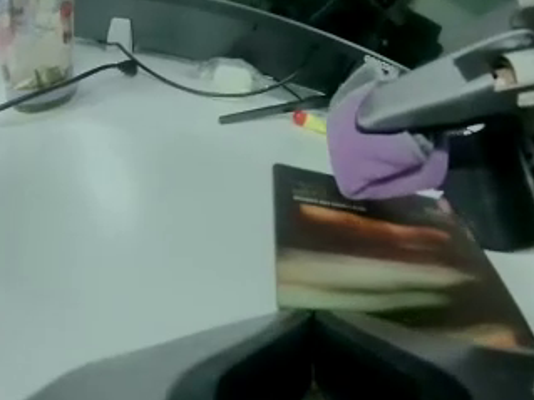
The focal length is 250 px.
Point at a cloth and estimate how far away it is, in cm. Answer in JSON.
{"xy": [372, 164], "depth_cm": 14.0}
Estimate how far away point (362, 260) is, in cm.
18.0
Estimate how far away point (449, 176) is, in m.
0.151
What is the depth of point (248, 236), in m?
0.165
